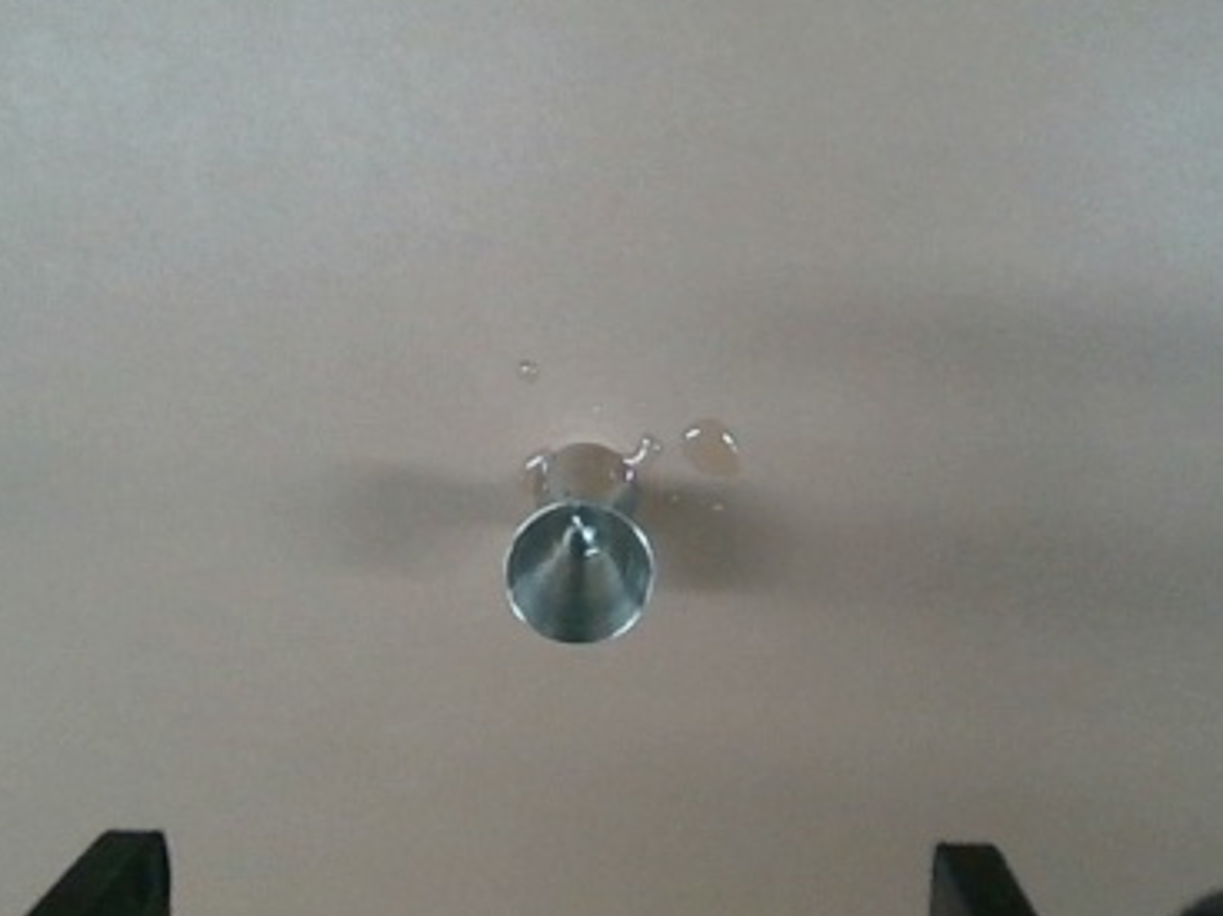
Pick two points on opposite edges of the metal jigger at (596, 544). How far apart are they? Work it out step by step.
Actual size ≈ 4.5 cm
Endpoints: (511, 544), (648, 544)
Size in the image = 648 - 511 = 137 px
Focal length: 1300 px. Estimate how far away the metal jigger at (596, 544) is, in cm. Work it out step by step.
Distance = focal length · actual size / size in the image = 1300 · 4.5 / 137 = 42.7 cm
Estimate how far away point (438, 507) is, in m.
0.530
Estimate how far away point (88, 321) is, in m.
0.515
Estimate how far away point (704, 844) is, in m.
0.556
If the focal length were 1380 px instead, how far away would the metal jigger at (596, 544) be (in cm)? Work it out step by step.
Distance = focal length · actual size / size in the image = 1380 · 4.5 / 137 = 45.3 cm
